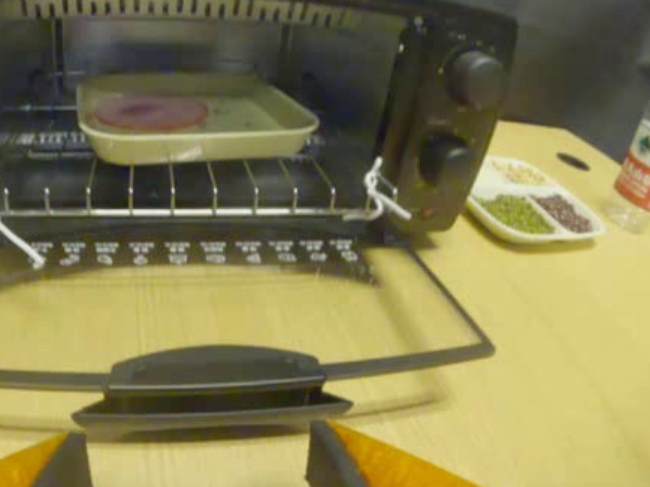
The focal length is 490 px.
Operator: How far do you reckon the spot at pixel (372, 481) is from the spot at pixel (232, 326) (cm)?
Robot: 16.9
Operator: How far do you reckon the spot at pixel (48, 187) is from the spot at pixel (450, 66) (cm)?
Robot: 27.9
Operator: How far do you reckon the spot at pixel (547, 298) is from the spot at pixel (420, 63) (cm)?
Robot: 22.4
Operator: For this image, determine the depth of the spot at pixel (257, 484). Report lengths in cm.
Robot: 18.9
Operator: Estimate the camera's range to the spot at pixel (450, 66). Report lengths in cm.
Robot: 27.3
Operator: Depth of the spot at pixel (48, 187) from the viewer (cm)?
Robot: 27.9
